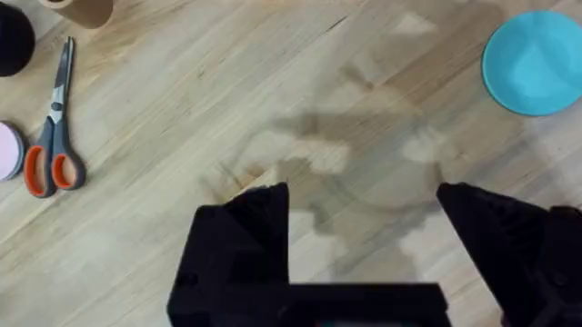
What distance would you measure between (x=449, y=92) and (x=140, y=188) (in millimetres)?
397

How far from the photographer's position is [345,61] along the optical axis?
1.297 feet

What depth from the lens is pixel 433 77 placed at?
15.17 inches

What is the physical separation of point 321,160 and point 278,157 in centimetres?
5.2

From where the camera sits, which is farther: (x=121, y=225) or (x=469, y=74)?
(x=121, y=225)

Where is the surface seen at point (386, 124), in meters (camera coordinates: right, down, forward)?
(0.117, -0.050, 0.392)

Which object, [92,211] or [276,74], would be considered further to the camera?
[92,211]

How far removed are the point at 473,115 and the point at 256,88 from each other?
0.256m

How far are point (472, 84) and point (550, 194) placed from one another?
0.153 m

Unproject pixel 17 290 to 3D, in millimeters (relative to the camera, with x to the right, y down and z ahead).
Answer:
(-366, 167, 448)

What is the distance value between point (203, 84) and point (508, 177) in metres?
0.379

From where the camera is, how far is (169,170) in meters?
0.422

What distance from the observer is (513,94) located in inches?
14.61

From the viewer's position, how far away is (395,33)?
0.389m

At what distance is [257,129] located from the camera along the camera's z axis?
409 mm

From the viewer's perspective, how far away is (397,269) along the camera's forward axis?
395 mm

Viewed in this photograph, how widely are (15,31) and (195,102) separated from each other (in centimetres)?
24.0

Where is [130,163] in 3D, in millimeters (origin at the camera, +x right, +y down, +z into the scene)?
(-204, -4, 427)

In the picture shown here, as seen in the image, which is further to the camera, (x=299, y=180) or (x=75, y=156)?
(x=75, y=156)

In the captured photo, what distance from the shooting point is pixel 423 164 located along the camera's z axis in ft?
1.277

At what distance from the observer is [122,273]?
432 millimetres
